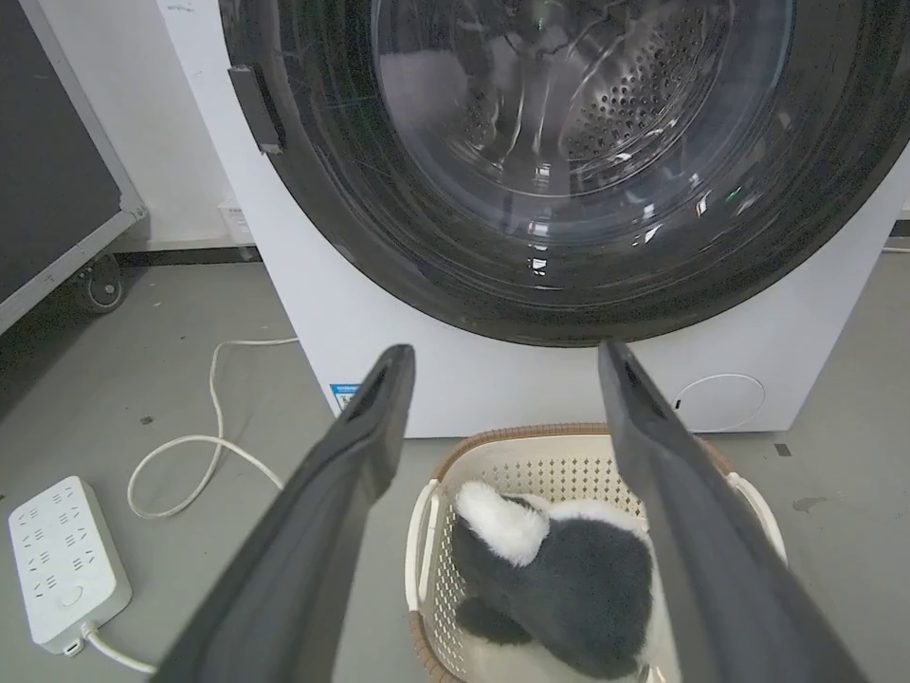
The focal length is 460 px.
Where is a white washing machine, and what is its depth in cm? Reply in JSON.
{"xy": [541, 176], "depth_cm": 43.6}
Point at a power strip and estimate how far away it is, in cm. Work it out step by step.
Location: (69, 567)
Edges: (21, 585), (115, 549)
Apparent span = √((115 − 21)² + (585 − 549)²) = 101 px
True span ≈ 11.4 cm
Distance = focal length × true span ÷ apparent span = 460 × 11.4 ÷ 101 = 51.9 cm
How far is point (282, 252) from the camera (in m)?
0.451
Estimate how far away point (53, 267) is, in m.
0.834
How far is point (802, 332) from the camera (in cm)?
50.2
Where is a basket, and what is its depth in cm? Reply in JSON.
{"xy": [549, 461], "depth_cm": 50.6}
